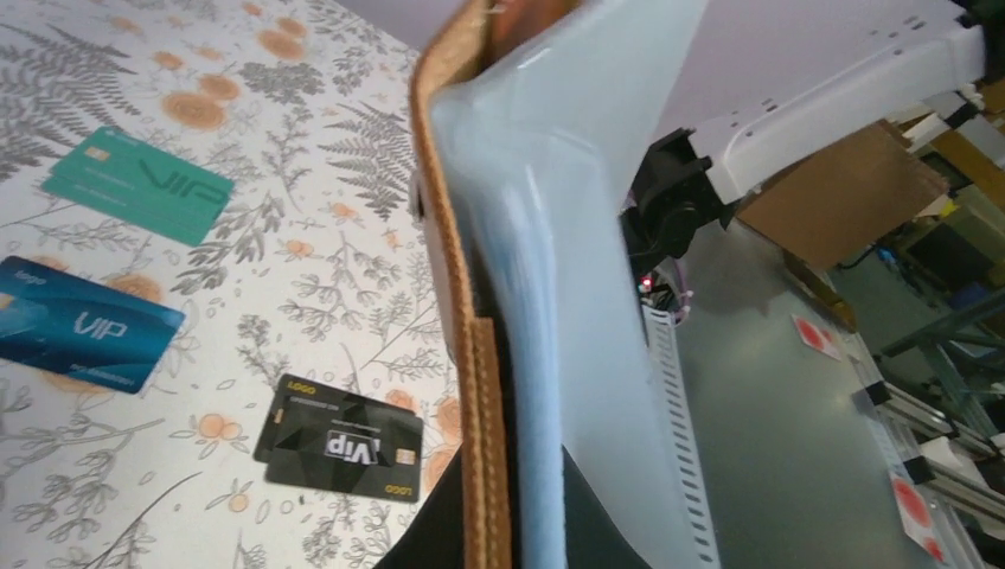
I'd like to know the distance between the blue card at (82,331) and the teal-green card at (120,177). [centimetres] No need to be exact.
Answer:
About 11 cm, straight-line.
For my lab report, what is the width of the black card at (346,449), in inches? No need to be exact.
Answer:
I'd say 2 in.
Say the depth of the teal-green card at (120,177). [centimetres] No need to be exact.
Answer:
Around 32 cm.
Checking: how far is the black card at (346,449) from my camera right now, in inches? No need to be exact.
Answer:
12 in or so.
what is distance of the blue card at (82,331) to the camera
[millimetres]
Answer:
Roughly 257 mm from the viewpoint.
